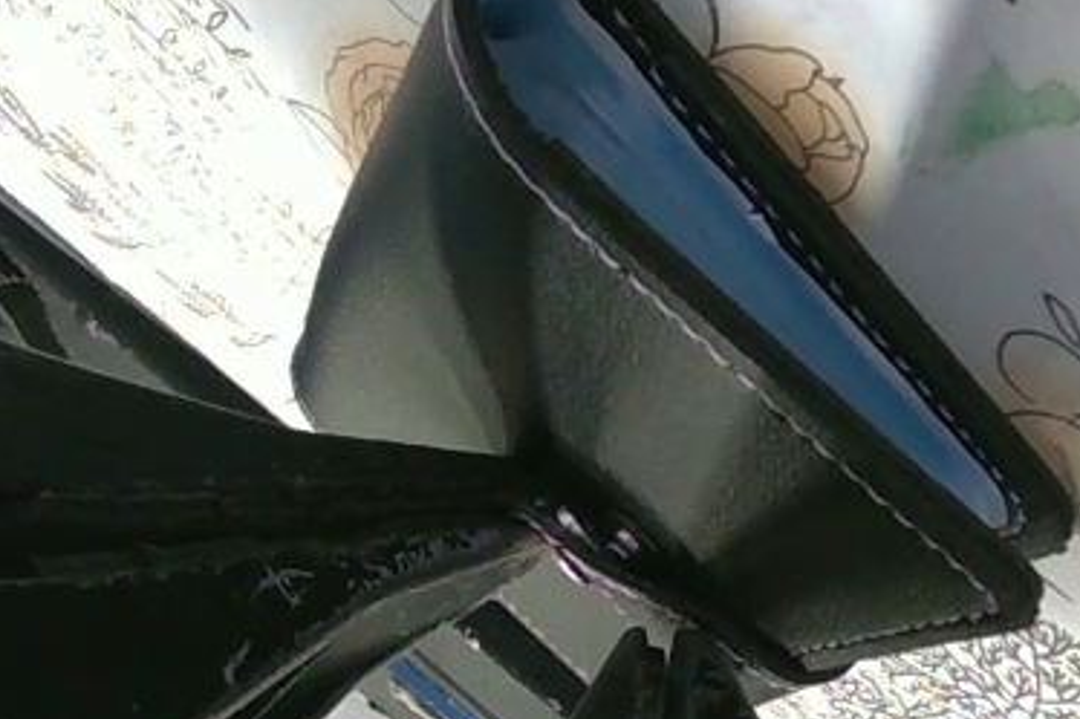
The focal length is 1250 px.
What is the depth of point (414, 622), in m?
0.146
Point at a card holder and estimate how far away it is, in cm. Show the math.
Location: (607, 310)
Edge pixels: (375, 137), (1070, 515)
Size in pixels = √((1070 − 375)² + (515 − 137)²) = 791 px
Physical size ≈ 7.7 cm
Distance from the camera = focal length × physical size ÷ size in pixels = 1250 × 7.7 ÷ 791 = 12.2 cm
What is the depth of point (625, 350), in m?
0.118
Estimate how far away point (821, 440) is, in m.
0.111
